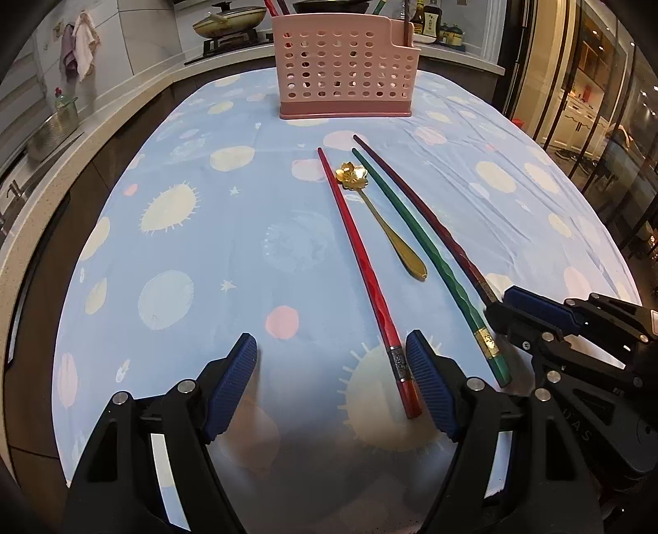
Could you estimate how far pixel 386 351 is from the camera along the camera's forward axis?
0.128 m

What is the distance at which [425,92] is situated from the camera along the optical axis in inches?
14.89

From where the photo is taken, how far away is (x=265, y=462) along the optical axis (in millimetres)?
94

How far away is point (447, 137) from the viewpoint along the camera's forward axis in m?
0.265

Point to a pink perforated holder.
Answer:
(348, 78)

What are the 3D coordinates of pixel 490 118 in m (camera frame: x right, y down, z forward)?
(0.292, -0.269, 0.332)

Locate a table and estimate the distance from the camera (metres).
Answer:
(173, 263), 0.162 metres

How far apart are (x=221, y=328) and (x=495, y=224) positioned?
22.3cm

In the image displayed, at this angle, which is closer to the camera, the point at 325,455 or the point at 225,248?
the point at 325,455

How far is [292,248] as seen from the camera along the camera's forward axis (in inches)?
6.59

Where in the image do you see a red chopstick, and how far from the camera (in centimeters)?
[365,270], 15.5 centimeters

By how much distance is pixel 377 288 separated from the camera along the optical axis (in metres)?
0.148

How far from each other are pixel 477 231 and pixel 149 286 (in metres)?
0.254

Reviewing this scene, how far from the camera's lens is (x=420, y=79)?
43.9 cm

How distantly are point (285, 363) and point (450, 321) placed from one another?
0.098 m

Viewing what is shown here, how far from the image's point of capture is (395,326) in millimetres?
136

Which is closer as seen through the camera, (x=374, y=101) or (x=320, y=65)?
(x=320, y=65)

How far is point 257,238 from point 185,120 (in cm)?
33.3

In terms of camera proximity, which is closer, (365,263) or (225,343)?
(225,343)

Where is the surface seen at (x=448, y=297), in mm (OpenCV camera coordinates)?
(74, 19, 145)
